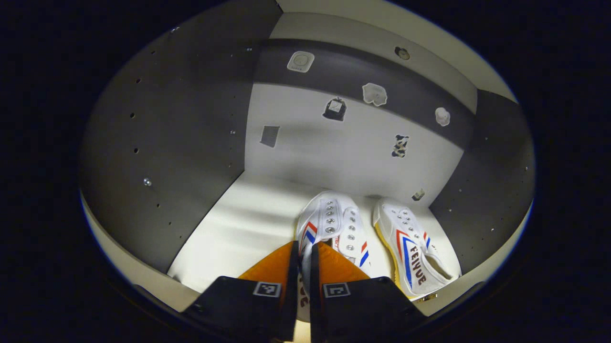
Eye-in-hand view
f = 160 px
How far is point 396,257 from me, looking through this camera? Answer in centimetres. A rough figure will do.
14 cm

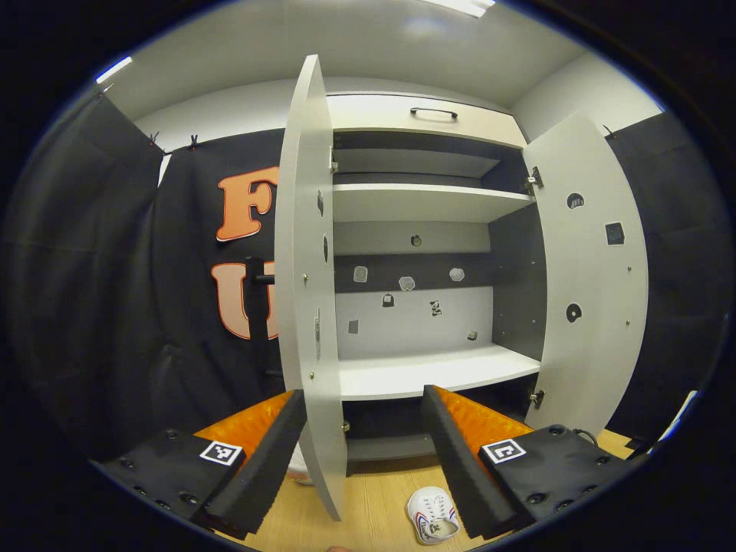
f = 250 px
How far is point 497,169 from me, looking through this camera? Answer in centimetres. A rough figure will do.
60 cm

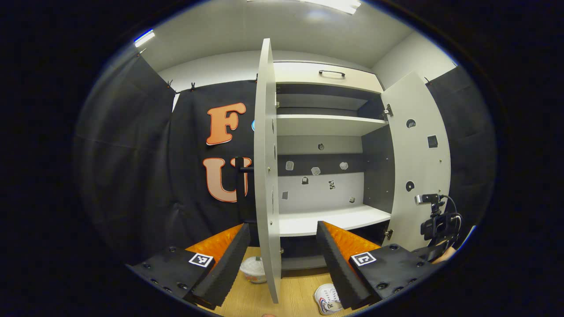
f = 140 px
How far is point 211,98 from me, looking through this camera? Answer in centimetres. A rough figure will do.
89 cm

